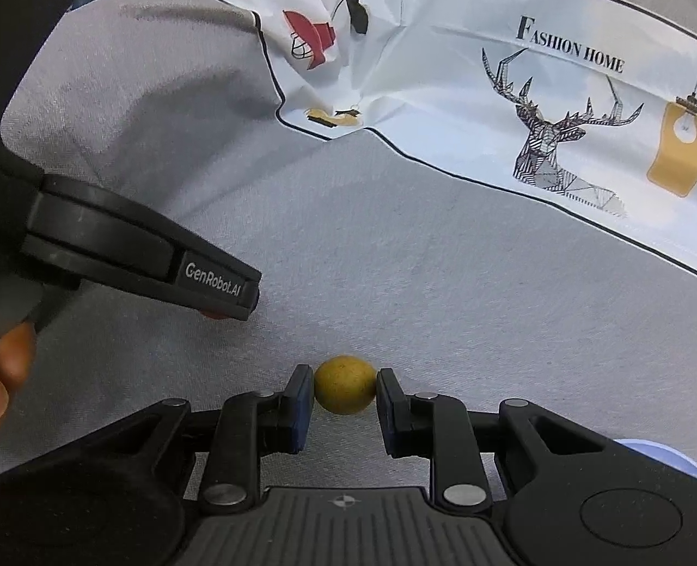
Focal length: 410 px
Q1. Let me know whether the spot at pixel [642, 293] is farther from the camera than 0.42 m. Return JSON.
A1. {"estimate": false}

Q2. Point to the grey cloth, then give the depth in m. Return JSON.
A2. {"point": [458, 308], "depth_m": 0.256}

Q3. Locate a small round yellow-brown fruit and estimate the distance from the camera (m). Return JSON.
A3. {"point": [345, 392], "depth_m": 0.137}

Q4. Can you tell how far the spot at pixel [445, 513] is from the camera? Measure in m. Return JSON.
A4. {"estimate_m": 0.055}

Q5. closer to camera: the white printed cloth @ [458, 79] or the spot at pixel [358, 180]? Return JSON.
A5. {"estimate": "spot at pixel [358, 180]"}

